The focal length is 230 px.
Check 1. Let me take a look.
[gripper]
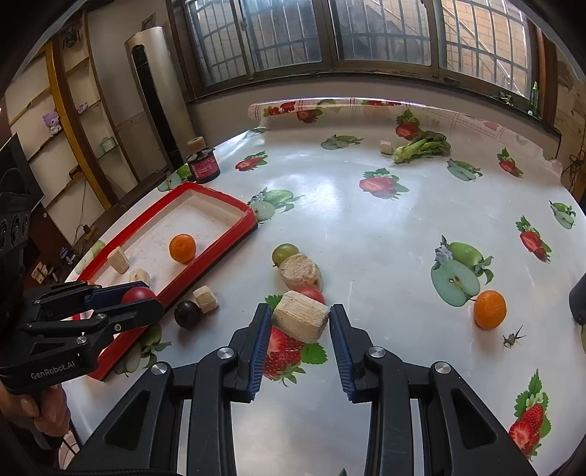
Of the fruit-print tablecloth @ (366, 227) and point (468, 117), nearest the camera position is the fruit-print tablecloth @ (366, 227).
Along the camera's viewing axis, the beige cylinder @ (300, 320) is 0.11m out.
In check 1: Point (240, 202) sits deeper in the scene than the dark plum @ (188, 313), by 0.09m.
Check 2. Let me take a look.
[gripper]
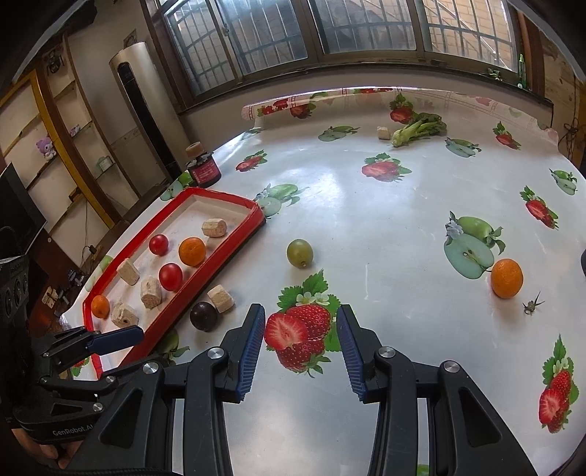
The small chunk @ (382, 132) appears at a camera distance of 0.36m.
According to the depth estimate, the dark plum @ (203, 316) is 0.19m from the camera.
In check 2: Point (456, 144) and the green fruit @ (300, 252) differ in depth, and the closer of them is the green fruit @ (300, 252).
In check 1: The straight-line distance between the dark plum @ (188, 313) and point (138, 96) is 2.35m.
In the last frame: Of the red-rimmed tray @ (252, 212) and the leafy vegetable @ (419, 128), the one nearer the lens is the red-rimmed tray.
